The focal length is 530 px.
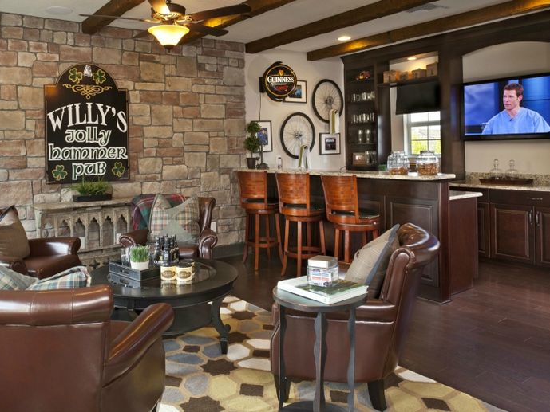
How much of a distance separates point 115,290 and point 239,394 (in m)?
1.02

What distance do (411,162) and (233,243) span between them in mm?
2734

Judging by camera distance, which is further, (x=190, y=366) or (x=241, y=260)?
(x=241, y=260)

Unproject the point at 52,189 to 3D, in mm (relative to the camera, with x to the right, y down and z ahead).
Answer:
(-2425, -182, 5735)

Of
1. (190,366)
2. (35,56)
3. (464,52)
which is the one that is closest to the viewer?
(190,366)

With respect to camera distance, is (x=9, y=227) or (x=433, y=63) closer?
(x=9, y=227)

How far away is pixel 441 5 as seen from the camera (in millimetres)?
5519

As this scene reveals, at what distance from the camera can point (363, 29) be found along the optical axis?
6.47 m

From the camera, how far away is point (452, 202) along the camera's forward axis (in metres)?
4.74

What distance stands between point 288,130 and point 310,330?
5203 millimetres

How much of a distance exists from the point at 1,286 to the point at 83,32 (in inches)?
178

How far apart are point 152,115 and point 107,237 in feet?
5.08

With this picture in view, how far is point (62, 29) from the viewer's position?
5705 millimetres

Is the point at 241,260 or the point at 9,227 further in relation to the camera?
the point at 241,260

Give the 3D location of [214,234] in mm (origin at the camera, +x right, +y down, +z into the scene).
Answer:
(-527, 250, 4591)

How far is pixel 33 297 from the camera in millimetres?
1776

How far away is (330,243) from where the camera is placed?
19.5 feet

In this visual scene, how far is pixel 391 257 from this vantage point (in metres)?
2.58

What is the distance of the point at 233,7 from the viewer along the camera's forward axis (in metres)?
3.81

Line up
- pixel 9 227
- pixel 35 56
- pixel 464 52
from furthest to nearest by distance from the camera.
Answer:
pixel 464 52
pixel 35 56
pixel 9 227

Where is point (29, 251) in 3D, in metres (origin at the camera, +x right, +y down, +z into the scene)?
(-2.08, 0.38, 4.45)

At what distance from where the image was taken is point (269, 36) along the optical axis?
21.9ft

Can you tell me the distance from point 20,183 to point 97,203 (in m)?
0.82
